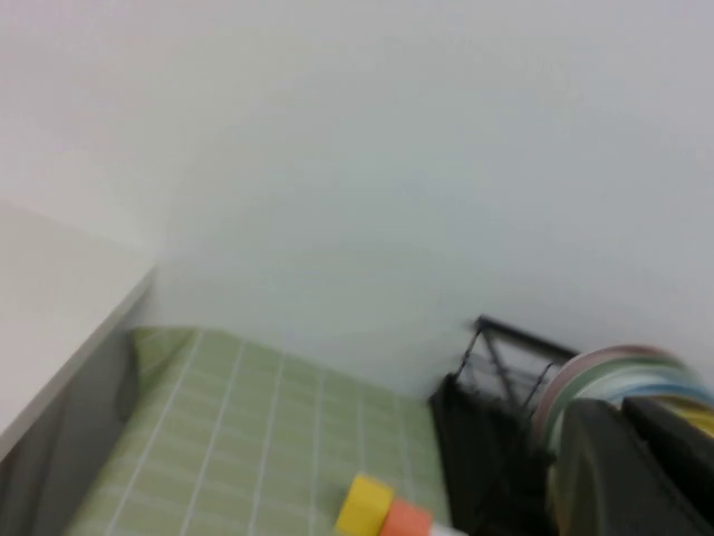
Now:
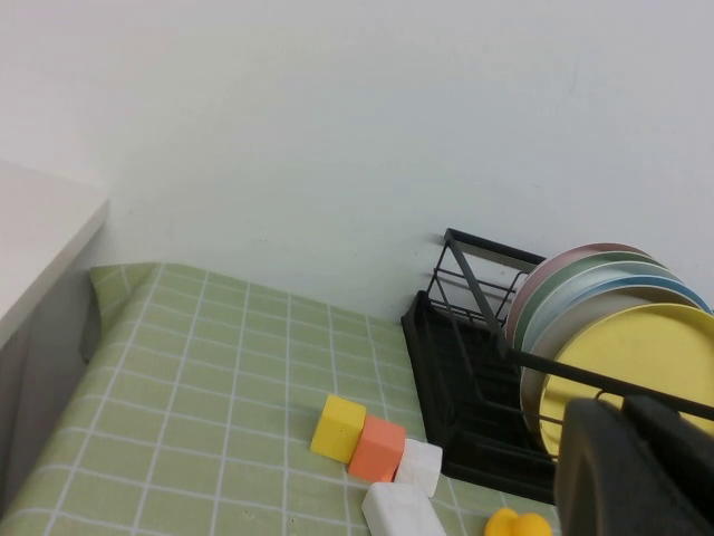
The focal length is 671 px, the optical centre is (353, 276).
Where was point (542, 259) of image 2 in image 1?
[574, 354]
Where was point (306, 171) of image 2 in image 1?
[347, 250]
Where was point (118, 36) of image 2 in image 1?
[184, 117]
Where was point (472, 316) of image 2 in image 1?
[501, 404]
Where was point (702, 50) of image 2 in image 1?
out of view
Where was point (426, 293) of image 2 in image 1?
[455, 376]
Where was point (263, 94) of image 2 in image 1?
[313, 177]
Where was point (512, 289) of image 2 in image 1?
[542, 380]
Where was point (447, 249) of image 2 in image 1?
[479, 335]
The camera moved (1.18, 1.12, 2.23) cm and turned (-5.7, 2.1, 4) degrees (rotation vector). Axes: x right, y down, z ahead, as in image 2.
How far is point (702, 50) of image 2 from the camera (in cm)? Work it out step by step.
Same point in image 1: out of view, so can't triangulate
Depth by eye ≈ 73.5 cm
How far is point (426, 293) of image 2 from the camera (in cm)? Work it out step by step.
Same point in image 1: (455, 376)
Lens distortion: small
Without the rotation = (455, 376) rotated by (5.7, -2.1, -4) degrees = (433, 302)
Parallax in y = 302 - 293 = 9 px, too small to triangulate
Depth by eye ≈ 82.7 cm
